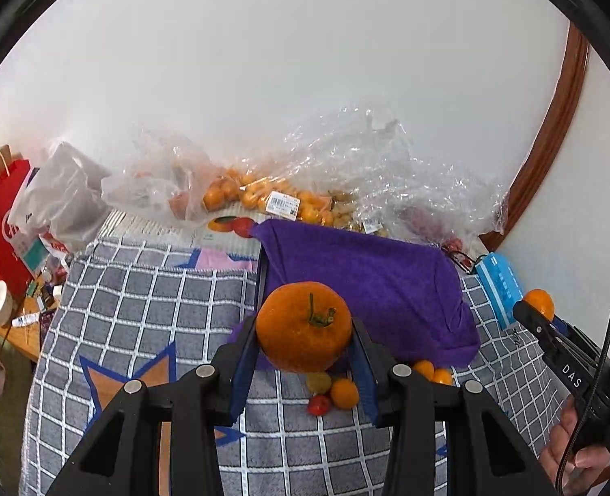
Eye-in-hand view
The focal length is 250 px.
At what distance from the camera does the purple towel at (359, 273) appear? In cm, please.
37.8 cm.
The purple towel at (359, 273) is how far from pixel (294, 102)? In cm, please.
31.6 cm.
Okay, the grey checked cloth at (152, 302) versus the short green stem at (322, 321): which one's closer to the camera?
The short green stem.
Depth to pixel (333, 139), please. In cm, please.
38.5 cm.
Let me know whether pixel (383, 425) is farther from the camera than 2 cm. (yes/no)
Yes.
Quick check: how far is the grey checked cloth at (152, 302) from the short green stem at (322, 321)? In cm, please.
26.3 cm.
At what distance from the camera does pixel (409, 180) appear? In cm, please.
39.2 cm.
